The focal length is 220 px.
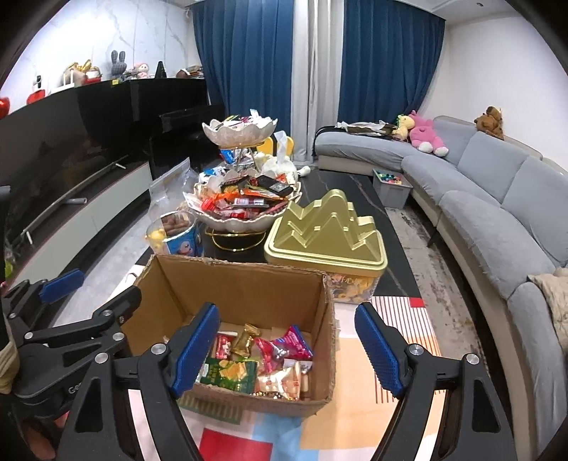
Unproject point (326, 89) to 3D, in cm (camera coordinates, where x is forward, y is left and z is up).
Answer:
(199.4, -44.4, 174.3)

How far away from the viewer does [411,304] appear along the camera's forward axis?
38.5cm

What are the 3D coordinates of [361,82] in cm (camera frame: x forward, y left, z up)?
(186.6, -83.2, 183.2)

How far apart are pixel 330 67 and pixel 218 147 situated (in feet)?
7.424

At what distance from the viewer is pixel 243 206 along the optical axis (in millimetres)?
453

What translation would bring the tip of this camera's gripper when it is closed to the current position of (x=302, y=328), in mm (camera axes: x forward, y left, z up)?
(196, -23, -95)

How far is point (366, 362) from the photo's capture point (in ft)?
0.977

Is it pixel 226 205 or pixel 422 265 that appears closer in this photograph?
pixel 226 205

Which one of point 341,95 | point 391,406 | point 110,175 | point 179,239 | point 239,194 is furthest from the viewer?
point 341,95

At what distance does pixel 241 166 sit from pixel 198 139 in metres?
1.219

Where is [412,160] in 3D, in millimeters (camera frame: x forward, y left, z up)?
(1387, -956, 641)

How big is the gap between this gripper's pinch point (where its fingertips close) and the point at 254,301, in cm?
17.7

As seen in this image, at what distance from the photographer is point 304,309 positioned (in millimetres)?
293

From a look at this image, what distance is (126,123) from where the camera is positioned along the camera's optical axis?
1.191 m

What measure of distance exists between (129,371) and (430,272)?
1.277 meters

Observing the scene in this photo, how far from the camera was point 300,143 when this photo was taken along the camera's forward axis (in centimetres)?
234.6

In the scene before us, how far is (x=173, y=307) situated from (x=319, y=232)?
0.861 feet

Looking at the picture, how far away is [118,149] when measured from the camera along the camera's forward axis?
1.257 meters

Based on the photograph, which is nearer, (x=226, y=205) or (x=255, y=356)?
(x=255, y=356)

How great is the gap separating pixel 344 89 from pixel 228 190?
2.277 meters

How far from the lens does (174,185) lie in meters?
0.525

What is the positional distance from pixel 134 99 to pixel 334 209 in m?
1.840

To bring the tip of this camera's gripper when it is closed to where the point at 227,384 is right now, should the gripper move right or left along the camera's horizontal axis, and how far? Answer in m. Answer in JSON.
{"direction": "left", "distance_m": 0.079}

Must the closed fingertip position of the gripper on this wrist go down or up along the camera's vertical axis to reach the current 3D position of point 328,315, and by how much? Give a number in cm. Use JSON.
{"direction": "down", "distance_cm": 3.6}

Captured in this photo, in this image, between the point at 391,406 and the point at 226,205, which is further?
the point at 226,205

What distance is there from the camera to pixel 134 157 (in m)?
1.397

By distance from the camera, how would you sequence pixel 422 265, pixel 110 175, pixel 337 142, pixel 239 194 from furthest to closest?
pixel 337 142, pixel 110 175, pixel 422 265, pixel 239 194
